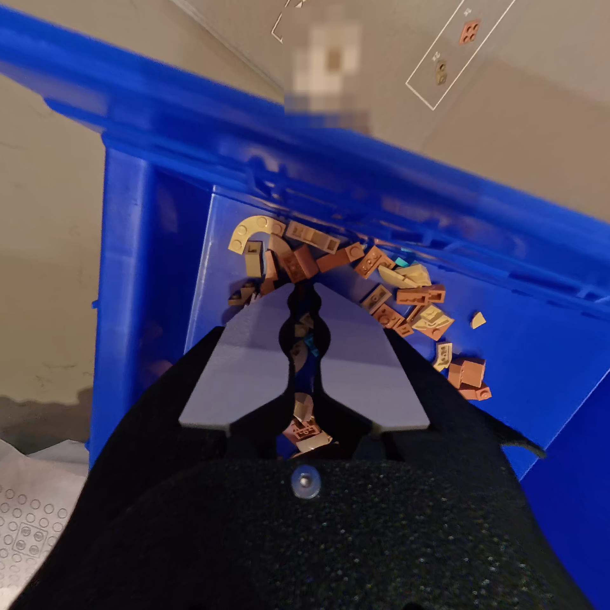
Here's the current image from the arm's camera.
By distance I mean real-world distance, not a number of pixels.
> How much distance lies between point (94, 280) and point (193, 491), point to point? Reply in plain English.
Straight line: 15.1 cm.
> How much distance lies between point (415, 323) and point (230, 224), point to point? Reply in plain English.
Straight line: 11.5 cm.
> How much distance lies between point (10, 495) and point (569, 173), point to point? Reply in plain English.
Straight line: 37.0 cm.
